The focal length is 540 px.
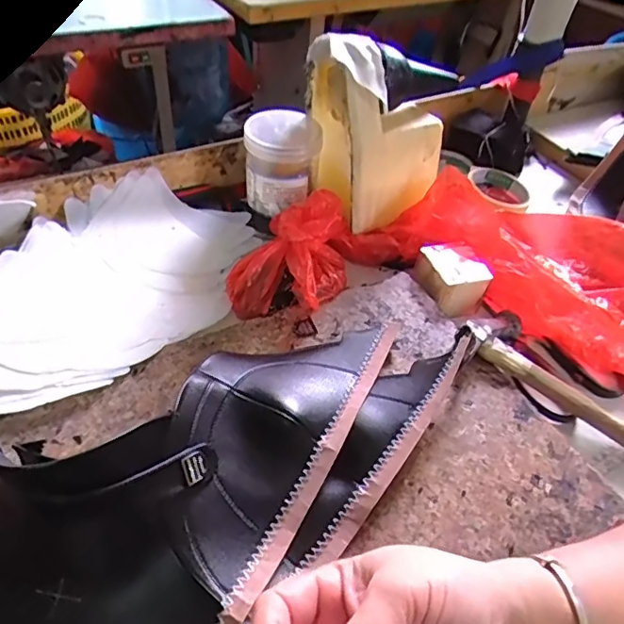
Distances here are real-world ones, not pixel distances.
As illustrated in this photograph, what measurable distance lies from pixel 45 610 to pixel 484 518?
28.8 centimetres

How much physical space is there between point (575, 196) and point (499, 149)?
4.99 inches

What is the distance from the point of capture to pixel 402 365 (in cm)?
48.4

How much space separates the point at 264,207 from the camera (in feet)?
2.100

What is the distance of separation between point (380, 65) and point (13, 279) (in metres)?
0.422

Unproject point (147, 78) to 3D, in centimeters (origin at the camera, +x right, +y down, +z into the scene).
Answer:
(-53.6, -76.0, 176.4)

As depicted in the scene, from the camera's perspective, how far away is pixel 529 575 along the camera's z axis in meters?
0.243

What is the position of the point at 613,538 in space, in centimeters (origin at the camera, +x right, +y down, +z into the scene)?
(15.3, 11.5, 27.6)

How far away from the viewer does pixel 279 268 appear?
1.792ft

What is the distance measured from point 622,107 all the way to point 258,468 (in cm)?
101.8

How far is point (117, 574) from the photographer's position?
1.078ft

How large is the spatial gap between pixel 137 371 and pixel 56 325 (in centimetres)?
9.9

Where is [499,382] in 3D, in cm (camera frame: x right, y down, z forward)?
(16.5, 6.2, 47.8)

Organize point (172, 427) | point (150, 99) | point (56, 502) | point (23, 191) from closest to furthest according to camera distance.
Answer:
point (56, 502) < point (172, 427) < point (23, 191) < point (150, 99)

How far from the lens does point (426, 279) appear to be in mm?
572

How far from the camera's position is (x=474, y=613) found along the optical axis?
0.209m

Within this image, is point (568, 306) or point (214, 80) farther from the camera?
point (214, 80)

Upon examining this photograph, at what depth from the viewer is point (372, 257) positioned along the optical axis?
2.028ft

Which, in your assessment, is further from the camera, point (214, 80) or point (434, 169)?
point (214, 80)

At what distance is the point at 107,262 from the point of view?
0.570 metres

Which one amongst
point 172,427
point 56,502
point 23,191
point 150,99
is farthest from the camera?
point 150,99

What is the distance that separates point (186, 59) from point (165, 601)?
5.771ft

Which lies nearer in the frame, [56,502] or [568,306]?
[56,502]
